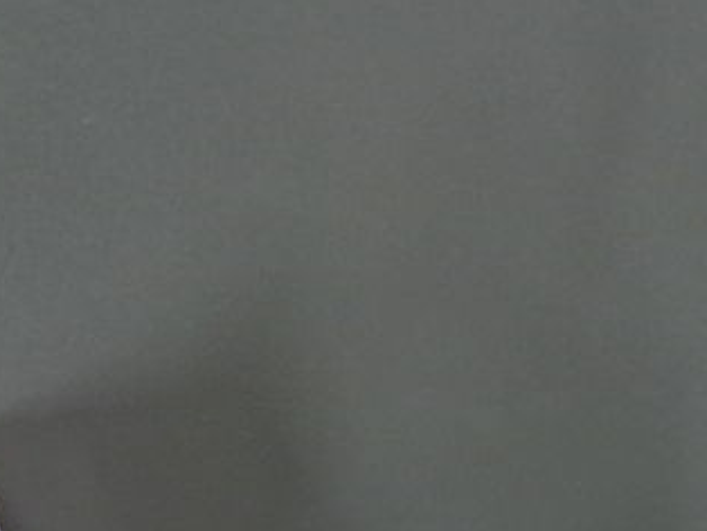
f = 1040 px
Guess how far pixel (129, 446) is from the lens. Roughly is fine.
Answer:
The depth is 18 centimeters.
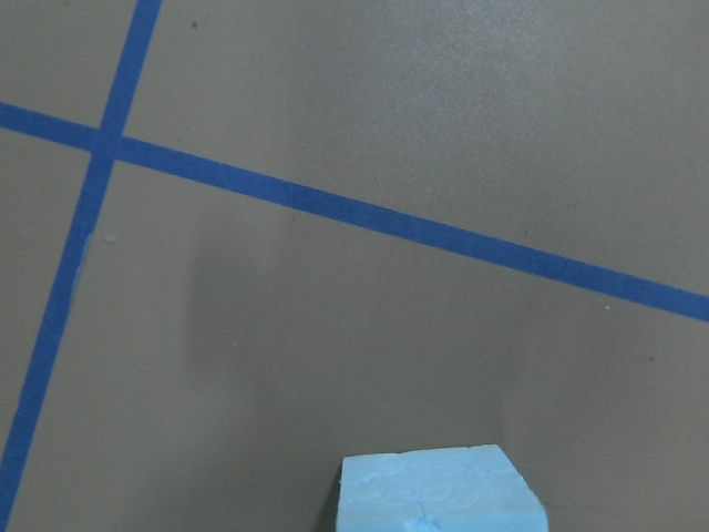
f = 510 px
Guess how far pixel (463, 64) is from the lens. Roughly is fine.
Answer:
The depth is 21 centimeters.
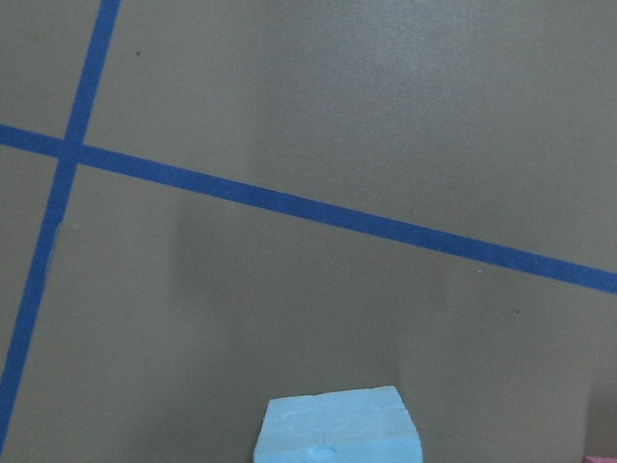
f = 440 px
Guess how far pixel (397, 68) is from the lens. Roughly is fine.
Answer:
The depth is 22 centimeters.
